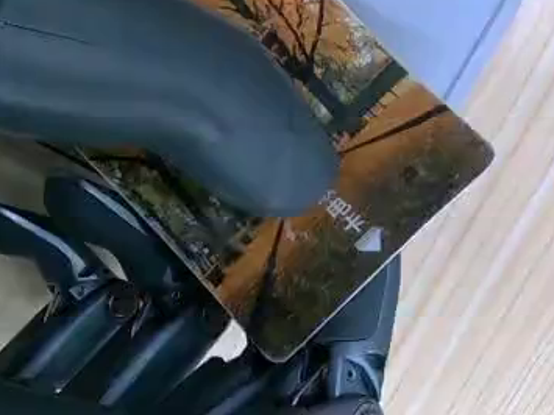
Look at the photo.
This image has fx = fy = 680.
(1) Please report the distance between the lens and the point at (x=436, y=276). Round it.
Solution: approx. 21 centimetres
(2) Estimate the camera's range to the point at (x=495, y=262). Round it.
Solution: approx. 22 centimetres
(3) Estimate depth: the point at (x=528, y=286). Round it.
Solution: approx. 22 centimetres
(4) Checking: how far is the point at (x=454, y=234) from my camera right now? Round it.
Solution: approx. 21 centimetres
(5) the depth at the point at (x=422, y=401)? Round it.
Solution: approx. 23 centimetres
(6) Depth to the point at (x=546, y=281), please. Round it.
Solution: approx. 22 centimetres
